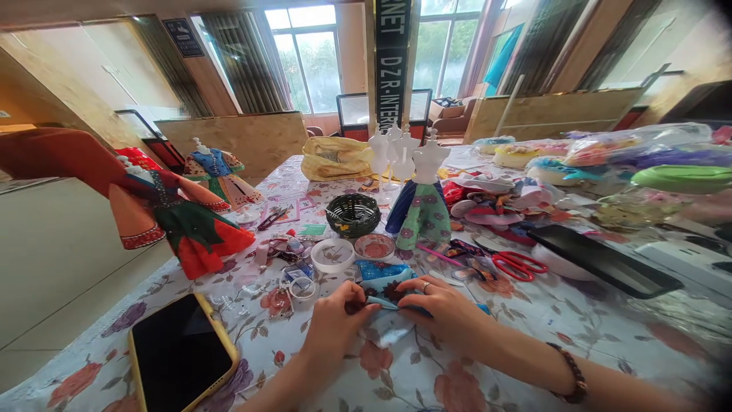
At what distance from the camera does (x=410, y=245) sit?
34.6 centimetres

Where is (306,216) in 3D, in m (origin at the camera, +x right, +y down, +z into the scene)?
(-0.145, 0.026, 0.510)

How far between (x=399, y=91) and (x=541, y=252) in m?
2.356

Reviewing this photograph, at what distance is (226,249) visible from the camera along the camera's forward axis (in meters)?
0.372

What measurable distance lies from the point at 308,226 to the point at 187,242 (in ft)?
0.680

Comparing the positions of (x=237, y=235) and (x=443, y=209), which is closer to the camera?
(x=443, y=209)

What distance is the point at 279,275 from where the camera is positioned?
332mm

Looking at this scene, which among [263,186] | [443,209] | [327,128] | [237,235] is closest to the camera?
[443,209]

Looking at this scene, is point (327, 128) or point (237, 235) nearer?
point (237, 235)

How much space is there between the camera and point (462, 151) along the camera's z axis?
0.989m

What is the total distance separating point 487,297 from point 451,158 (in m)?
0.821

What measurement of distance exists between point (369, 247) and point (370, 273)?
0.263 feet

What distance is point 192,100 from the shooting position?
79.79 inches

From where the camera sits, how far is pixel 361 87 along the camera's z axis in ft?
10.740

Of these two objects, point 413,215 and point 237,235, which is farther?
point 237,235

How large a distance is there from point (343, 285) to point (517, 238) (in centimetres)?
37.7

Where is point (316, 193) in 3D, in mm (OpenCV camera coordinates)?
(-147, -73, 640)

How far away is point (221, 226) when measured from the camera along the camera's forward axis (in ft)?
1.126

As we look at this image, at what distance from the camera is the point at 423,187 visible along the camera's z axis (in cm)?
30.3

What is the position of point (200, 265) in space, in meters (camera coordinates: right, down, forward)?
(-0.283, 0.135, 0.326)

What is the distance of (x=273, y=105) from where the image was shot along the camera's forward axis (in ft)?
7.078

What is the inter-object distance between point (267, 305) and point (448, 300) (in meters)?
0.264

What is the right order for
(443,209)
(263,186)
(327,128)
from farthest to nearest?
(327,128)
(263,186)
(443,209)
